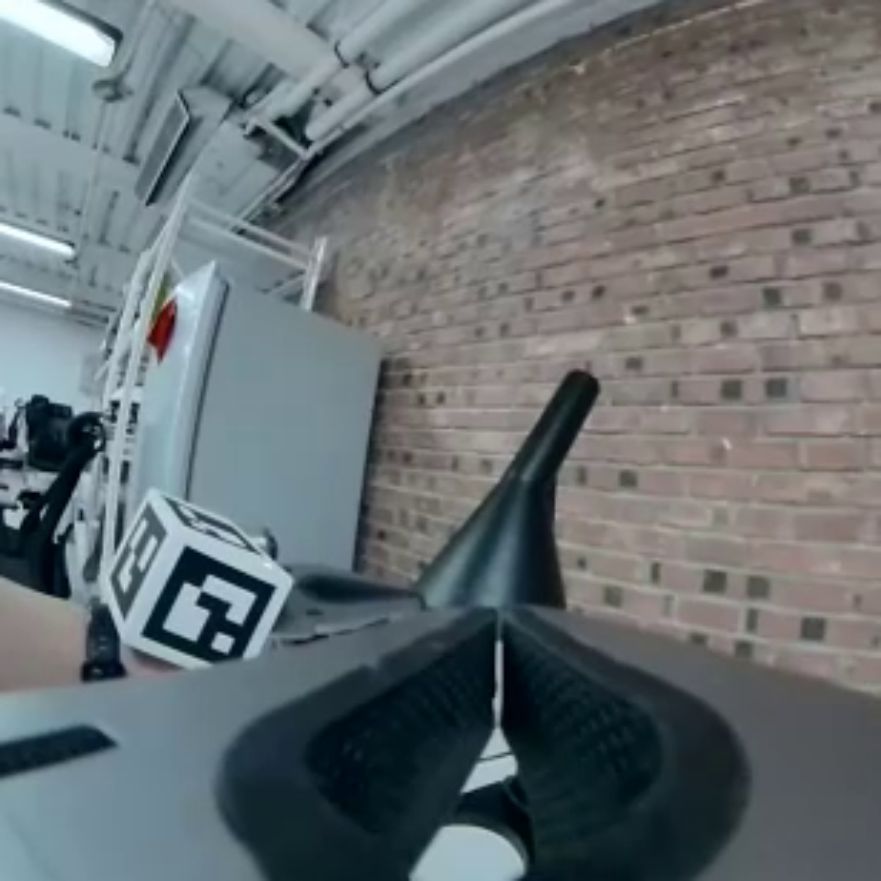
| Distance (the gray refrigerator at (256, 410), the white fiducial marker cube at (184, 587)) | 35.6 inches. |
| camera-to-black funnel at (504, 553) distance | 13.5 inches. |
